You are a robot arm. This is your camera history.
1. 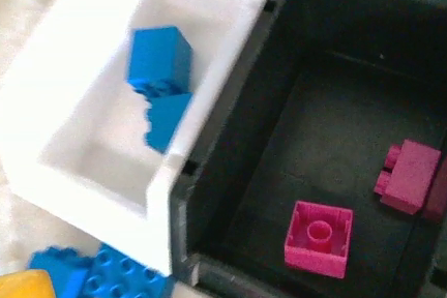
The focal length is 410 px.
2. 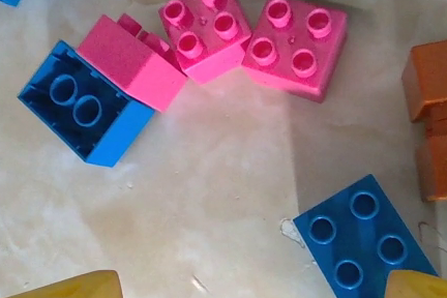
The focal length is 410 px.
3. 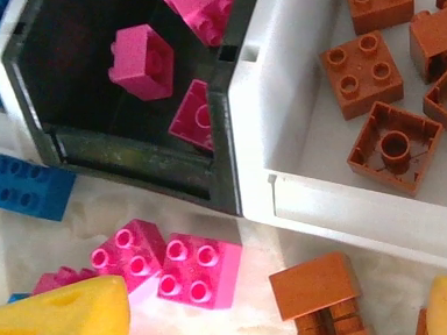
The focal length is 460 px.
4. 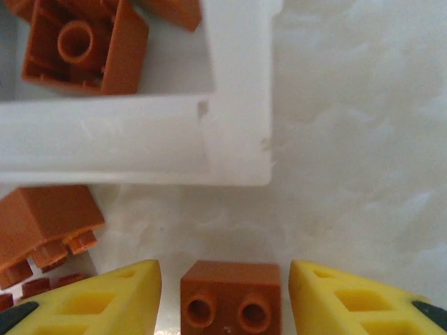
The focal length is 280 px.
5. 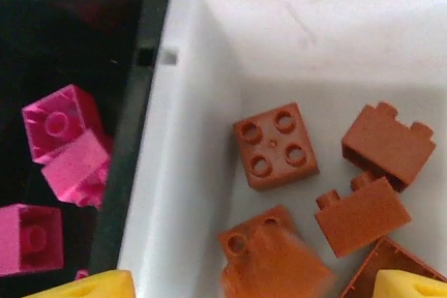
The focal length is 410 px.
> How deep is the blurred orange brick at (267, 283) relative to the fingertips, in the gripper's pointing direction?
3.8 cm
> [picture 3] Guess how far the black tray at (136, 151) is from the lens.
21.6 cm
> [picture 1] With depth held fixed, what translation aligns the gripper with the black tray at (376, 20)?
right: 6.6 cm, up: 3.5 cm
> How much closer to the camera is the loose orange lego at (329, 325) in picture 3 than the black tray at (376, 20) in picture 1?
2.9 cm
